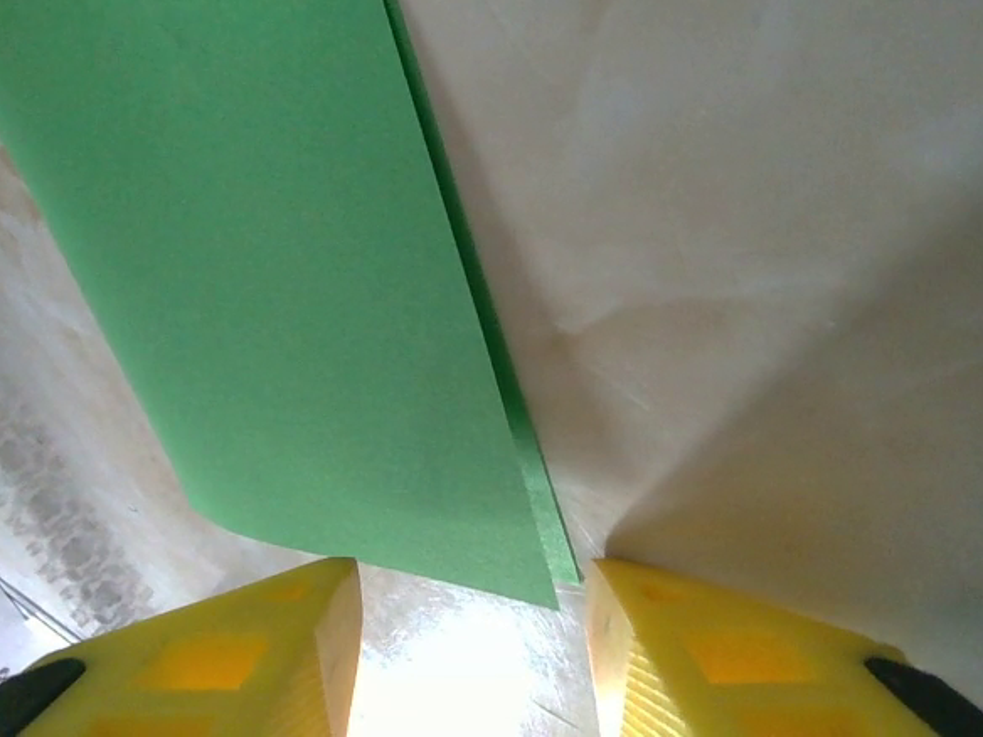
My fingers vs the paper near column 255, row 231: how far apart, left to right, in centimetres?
The side offset from the fingertips to the paper near column 255, row 231 works out to 3.2 centimetres left.
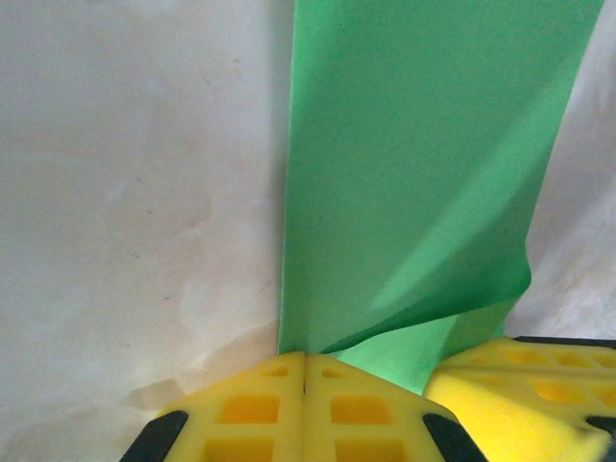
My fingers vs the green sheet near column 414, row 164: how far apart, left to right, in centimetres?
The side offset from the fingertips to the green sheet near column 414, row 164 works out to 2.5 centimetres right.
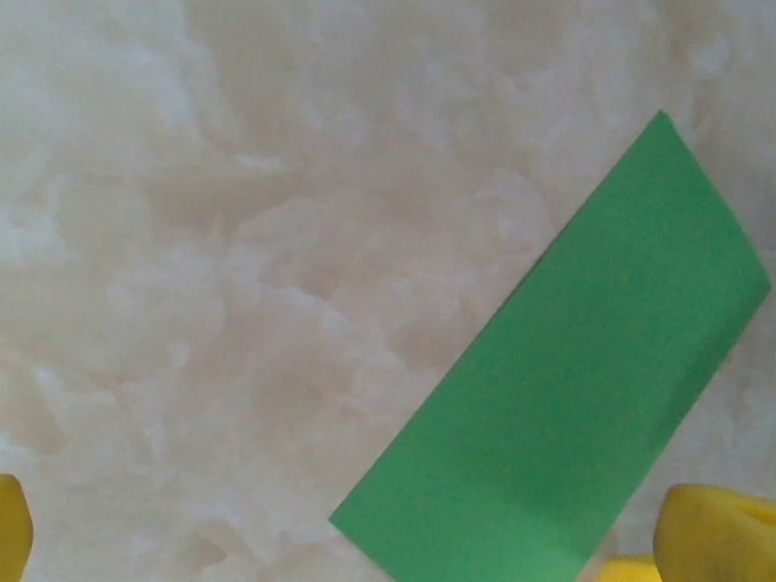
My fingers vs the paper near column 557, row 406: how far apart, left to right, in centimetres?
The side offset from the fingertips to the paper works out to 7.8 centimetres right.
